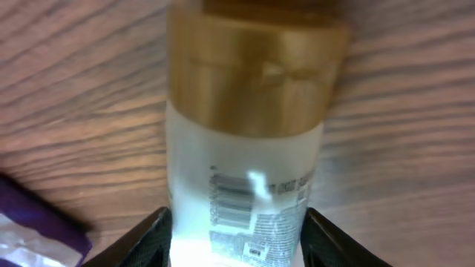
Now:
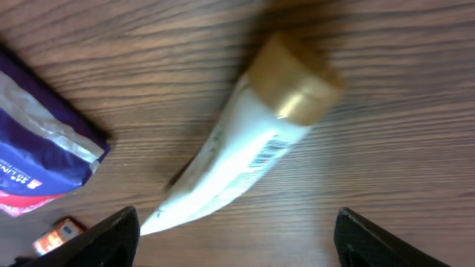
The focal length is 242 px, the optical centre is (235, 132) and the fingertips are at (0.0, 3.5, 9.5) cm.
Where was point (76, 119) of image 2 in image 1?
[45, 216]
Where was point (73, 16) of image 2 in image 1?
[29, 96]
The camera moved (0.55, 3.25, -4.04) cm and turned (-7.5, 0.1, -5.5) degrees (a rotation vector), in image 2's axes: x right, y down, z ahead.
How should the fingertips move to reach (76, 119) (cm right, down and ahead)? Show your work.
Same point in image 1: (45, 216)
Lens distortion: small
Corrected for the turn = (45, 216) rotated by (7.5, -0.1, 5.5) degrees = (45, 164)
Disparity in y = 164 - 119 = 45 px
Pixels from centre = 164 - 132 = 32 px
Depth = (focal length * move down - pixels from centre * move ahead) / disparity = (242 * 3.25 - 32 * (-4.04)) / 45 = (786.5 - (-129.28)) / 45 = 915.78 / 45 = 20.4 cm
Right of the camera ≈ -13.6 cm
Down from the camera ≈ -1.1 cm
Offset = (right, down, depth) - fingertips = (-13.6, -1.1, 20.4) - (0.0, 3.5, 9.5) = (-13.6, -4.6, 10.9) cm
Is that point where the fingertips would close? no
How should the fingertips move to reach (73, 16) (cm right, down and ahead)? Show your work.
Same point in image 1: (29, 96)
Lens distortion: small
Corrected for the turn = (29, 96) rotated by (7.5, -0.1, 5.5) degrees = (27, 42)
Disparity in x = 27 - 73 = -46 px
Pixels from centre = 27 - 235 = -208 px
Depth = (focal length * move right - pixels from centre * move ahead) / disparity = (242 * 0.55 - (-208) * (-4.04)) / (-46) = (133.1 - 840.32) / (-46) = -707.22 / (-46) = 15.4 cm
Right of the camera = (x - centre x) * depth / focal length = (73 - 235) * 15.4 / 242 = -10.3 cm
Down from the camera = (y - centre y) * depth / focal length = (16 - 132) * 15.4 / 242 = -7.4 cm
Offset = (right, down, depth) - fingertips = (-10.3, -7.4, 15.4) - (0.0, 3.5, 9.5) = (-10.3, -10.9, 5.9) cm
Is that point where the fingertips would close? no
